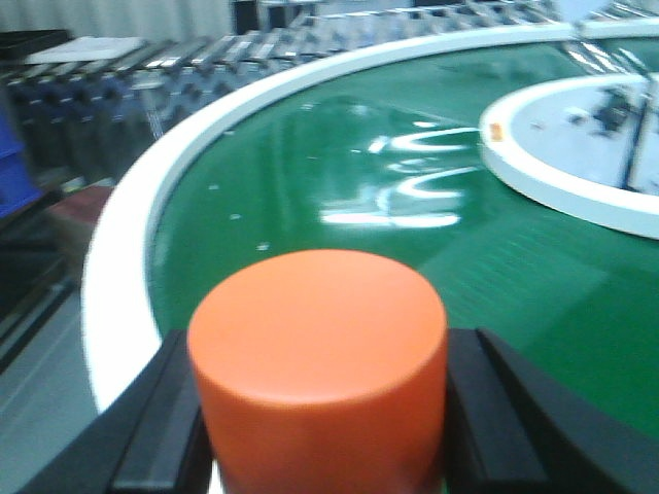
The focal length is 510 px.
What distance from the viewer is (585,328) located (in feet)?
1.561

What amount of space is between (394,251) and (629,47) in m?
1.076

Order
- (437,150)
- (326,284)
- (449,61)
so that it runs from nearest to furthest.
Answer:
1. (326,284)
2. (437,150)
3. (449,61)

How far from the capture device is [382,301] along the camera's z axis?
9.7 cm

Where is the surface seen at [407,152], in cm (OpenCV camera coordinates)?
(13.2, -12.9, 85.6)

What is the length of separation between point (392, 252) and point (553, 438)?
53.4 cm

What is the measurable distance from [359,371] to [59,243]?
1869 millimetres

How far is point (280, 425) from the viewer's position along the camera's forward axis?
8.0 cm

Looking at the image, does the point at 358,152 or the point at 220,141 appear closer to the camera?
the point at 358,152

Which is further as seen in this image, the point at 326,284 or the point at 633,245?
the point at 633,245

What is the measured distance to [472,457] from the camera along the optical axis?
0.275 feet

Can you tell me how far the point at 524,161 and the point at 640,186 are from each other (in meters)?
0.507

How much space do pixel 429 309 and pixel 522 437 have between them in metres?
0.026

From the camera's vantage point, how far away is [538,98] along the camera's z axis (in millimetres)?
925

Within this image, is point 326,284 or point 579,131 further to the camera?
point 579,131

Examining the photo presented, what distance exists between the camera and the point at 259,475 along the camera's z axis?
0.085 metres

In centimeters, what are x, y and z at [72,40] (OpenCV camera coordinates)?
(-103.9, -76.9, 209.3)

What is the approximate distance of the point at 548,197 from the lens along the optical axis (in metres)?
0.652

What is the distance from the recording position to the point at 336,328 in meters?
0.090

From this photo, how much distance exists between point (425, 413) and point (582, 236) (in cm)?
58.5

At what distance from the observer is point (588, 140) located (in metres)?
1.000

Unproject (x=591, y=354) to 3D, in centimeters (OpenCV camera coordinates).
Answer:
(22.9, 10.9, 44.8)

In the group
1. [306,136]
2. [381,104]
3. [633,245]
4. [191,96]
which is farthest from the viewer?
[191,96]
